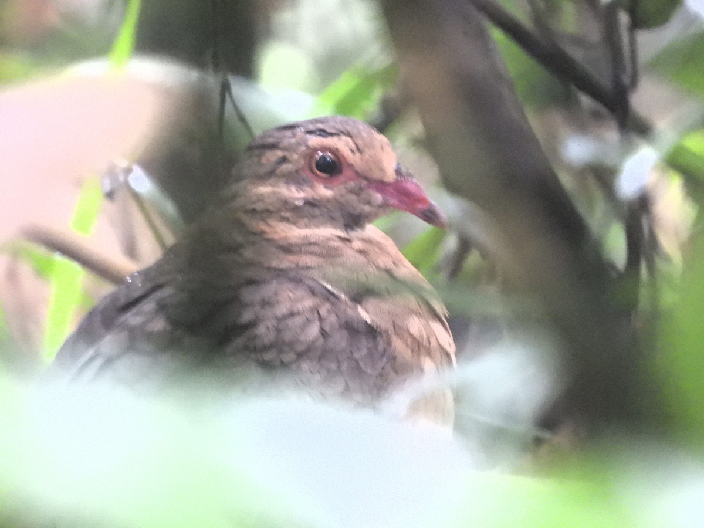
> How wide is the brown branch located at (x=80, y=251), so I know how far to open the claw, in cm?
0.7cm.
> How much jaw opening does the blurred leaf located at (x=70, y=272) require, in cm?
0.9cm.
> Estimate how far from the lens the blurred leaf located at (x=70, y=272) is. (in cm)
26.8cm.
